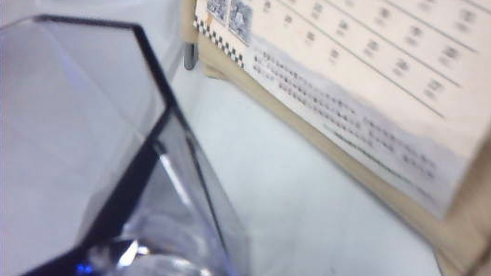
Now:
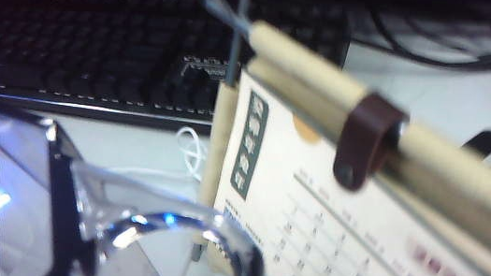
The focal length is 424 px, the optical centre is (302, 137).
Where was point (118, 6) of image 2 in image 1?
out of view
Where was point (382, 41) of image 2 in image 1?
out of view
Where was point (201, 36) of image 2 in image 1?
out of view
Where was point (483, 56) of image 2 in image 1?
out of view
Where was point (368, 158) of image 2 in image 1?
out of view
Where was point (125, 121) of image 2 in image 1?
out of view
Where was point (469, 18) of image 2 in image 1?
out of view
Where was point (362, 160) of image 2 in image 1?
out of view
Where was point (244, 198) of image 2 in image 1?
out of view
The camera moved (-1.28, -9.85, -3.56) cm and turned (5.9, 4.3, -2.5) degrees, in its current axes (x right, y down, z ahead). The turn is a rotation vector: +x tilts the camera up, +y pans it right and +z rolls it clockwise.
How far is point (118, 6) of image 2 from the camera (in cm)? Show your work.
Same point in image 1: out of view, so can't triangulate
Depth ≈ 41.8 cm
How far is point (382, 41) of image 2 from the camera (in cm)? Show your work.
Same point in image 1: out of view, so can't triangulate
Depth ≈ 44.2 cm
